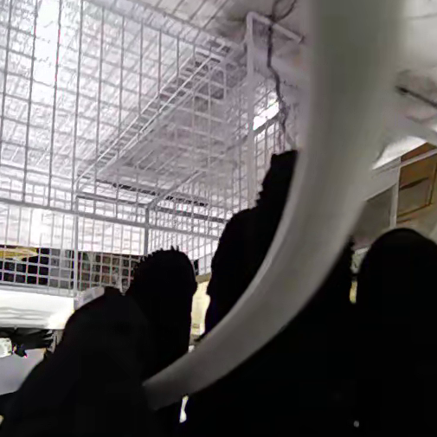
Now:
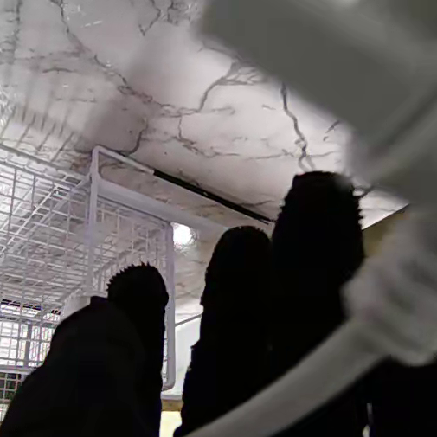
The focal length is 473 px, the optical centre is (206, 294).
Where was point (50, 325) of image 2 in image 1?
[167, 211]
